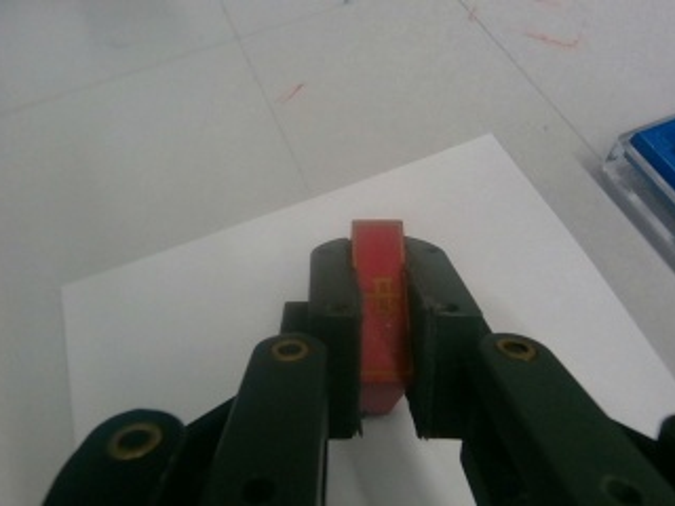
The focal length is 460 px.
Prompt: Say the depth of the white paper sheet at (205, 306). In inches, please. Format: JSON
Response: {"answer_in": 5.3}

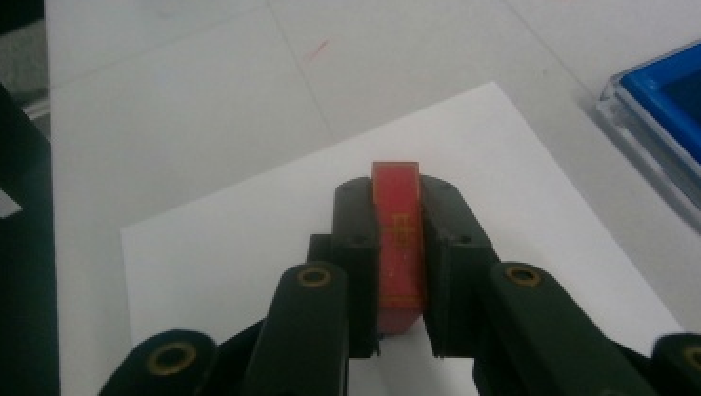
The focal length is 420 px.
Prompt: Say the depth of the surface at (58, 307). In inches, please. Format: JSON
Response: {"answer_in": 5.5}

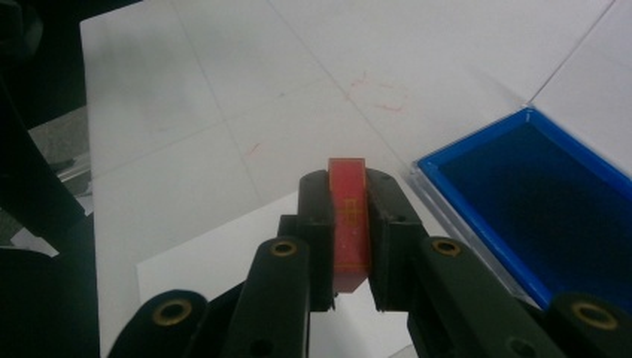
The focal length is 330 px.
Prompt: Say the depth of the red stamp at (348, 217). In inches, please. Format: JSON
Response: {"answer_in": 3.6}

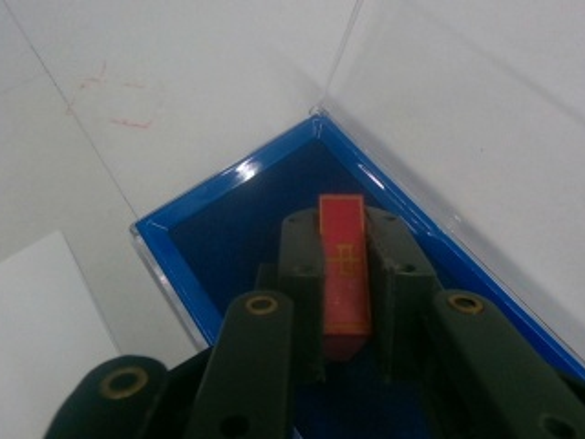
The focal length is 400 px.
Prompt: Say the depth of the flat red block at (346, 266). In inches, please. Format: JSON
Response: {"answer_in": 3.6}

